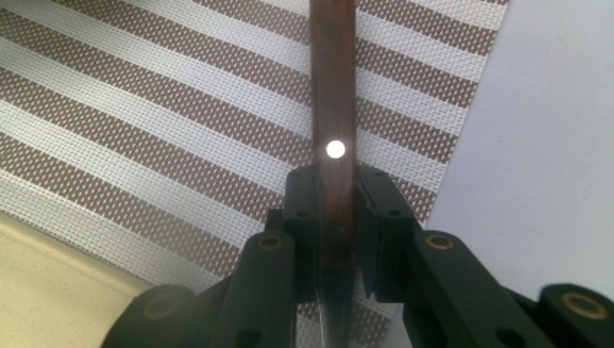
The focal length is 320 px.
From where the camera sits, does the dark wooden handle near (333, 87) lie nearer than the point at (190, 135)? Yes
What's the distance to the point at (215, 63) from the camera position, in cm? It's roughly 12.1 centimetres from the lens.
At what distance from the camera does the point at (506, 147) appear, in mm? That's 111 millimetres.
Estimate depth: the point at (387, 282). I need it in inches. It's 2.8 inches away.
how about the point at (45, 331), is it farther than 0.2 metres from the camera No
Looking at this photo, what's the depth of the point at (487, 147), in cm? About 11.2 centimetres.
